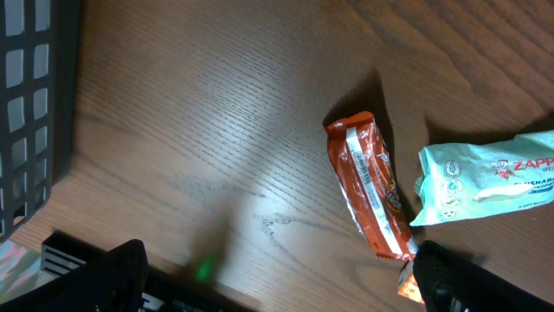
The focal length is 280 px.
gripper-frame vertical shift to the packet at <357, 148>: 25 mm down
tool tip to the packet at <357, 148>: 159 mm
